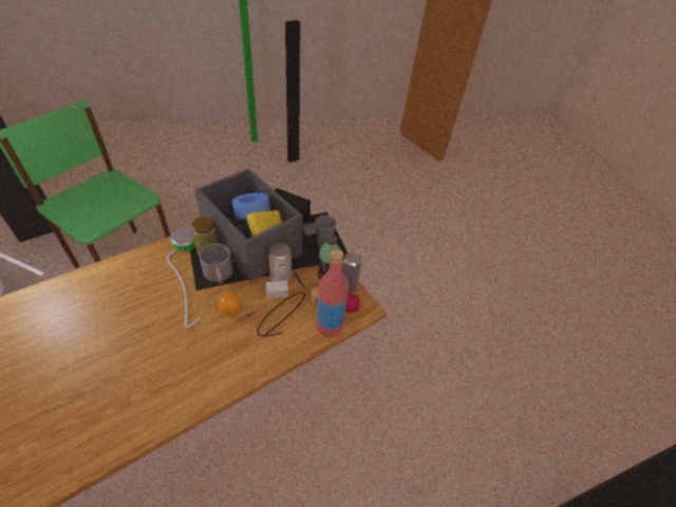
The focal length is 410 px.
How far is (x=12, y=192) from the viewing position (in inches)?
87.96

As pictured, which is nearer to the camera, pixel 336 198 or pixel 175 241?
pixel 175 241

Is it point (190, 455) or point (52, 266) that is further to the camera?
point (52, 266)

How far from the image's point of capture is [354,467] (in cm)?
171.4

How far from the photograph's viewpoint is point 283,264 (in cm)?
120.2

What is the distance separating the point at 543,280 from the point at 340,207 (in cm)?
139.2

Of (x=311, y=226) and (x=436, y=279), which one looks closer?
(x=311, y=226)

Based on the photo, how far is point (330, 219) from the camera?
136.4cm

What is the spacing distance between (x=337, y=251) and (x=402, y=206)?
205.4 centimetres

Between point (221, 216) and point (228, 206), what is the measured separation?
0.210 m

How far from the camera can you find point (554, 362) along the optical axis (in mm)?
2135

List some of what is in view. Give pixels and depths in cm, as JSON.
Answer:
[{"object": "cup", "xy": [323, 232], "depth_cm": 132.8}, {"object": "bottle", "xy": [332, 298], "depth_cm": 102.1}, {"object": "can", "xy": [280, 262], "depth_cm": 119.1}]

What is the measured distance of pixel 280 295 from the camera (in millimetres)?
1223

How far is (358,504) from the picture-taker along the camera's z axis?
162.2 centimetres

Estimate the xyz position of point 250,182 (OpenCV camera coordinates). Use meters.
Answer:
(-0.298, -0.244, 1.396)

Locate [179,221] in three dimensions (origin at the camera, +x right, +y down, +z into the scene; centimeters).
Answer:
(-103.5, -21.0, 265.9)

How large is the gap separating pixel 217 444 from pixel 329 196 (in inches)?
69.95

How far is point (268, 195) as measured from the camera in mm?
1335
